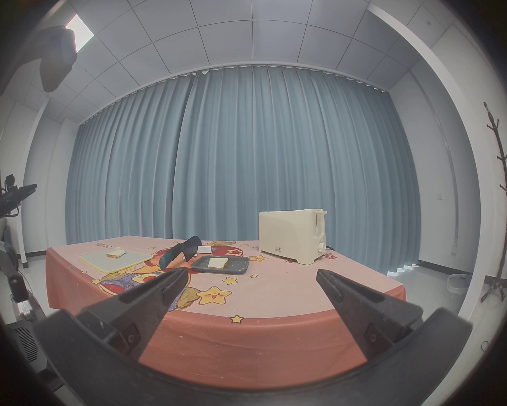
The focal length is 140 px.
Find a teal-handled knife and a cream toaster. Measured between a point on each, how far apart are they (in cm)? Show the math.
Teal-handled knife: at (178, 252), depth ≈ 35.6 cm
Cream toaster: at (292, 234), depth ≈ 40.2 cm
Gap across the image ≈ 33.5 cm
Depth gap = 40.2 − 35.6 = 4.6 cm
Total distance = √(gap across the image² + depth gap²) = √(33.5² + 4.6²) = 33.8 cm
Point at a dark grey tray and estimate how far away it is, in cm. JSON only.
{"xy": [235, 267], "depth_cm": 36.4}
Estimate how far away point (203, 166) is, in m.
1.311
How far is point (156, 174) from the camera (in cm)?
128.4
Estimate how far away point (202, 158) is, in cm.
130.7
